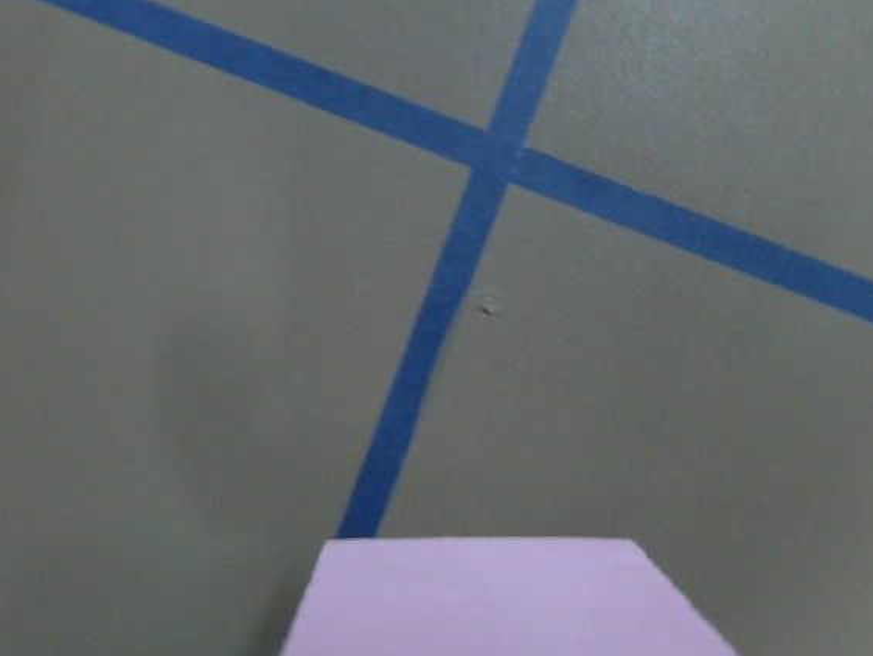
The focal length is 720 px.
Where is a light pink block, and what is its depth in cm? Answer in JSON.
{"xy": [401, 603], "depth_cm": 13.6}
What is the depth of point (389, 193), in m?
0.19
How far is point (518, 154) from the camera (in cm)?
18.6
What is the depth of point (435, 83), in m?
0.18
